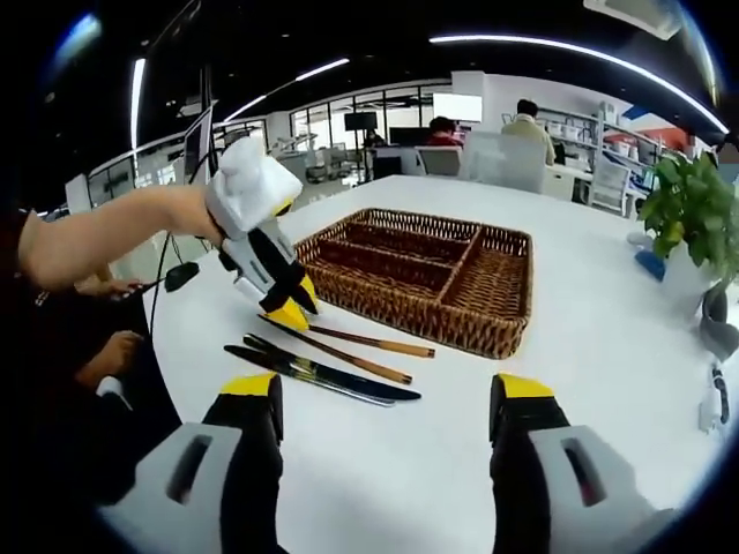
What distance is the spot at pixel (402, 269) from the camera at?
34.8 centimeters

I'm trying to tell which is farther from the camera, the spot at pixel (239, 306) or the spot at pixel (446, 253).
the spot at pixel (446, 253)

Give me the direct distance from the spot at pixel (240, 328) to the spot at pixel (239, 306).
5.8 centimeters

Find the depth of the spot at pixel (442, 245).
39.0 centimeters

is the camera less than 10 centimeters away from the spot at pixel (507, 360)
no

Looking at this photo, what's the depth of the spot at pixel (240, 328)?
28.6 centimeters

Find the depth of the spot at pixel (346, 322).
30.1 centimeters

